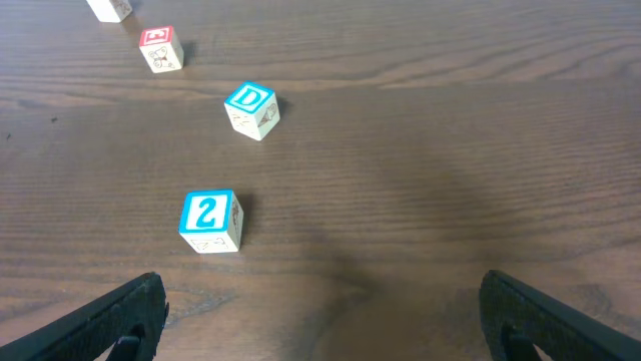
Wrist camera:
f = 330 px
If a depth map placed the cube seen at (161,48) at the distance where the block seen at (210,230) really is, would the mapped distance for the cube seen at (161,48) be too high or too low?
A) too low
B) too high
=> A
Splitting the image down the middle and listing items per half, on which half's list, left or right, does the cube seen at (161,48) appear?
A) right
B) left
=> B
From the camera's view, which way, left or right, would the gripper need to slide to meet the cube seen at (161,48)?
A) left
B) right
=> A
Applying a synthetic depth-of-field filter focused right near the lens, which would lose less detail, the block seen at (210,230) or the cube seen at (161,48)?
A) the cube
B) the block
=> B
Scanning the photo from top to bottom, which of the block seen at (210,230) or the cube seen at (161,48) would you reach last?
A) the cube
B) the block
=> B
